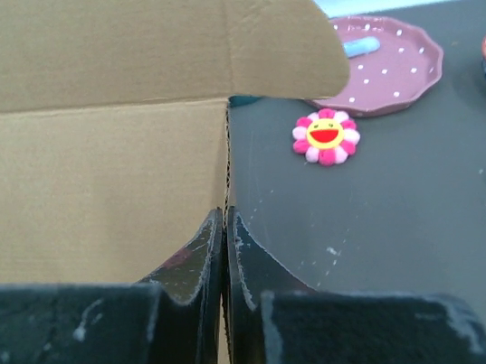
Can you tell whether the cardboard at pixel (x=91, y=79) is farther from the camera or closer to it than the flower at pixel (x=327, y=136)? closer
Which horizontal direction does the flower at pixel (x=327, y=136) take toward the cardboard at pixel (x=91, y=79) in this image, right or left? left
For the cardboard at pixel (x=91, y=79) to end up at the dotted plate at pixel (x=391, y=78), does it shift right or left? right
